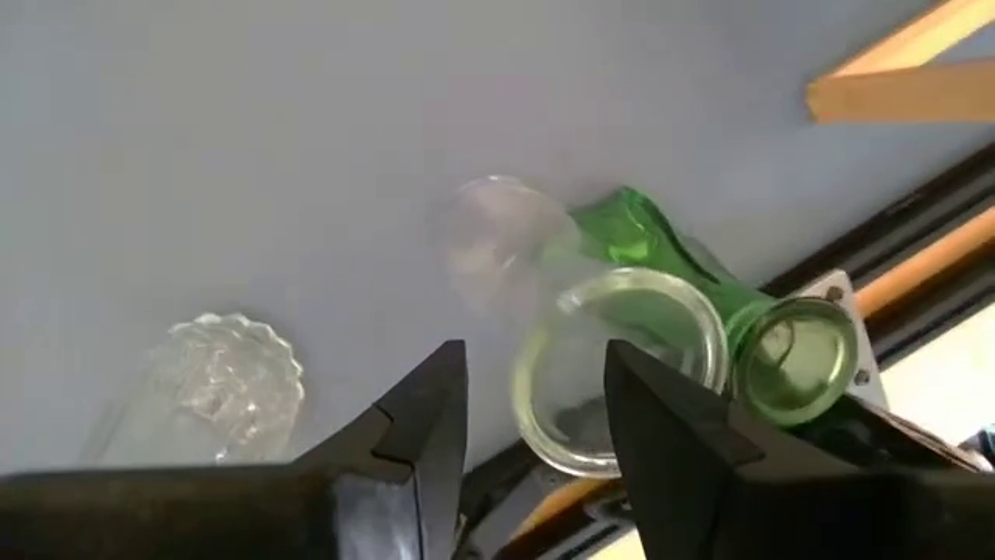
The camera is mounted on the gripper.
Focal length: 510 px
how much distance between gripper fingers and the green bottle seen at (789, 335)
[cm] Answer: 7.9
